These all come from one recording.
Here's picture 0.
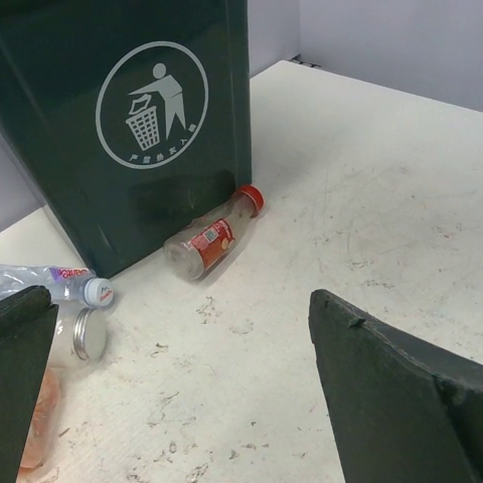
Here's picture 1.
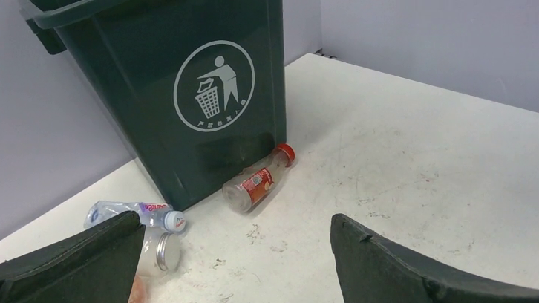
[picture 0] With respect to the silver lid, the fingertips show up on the right side of the frame.
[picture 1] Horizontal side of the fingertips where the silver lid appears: left
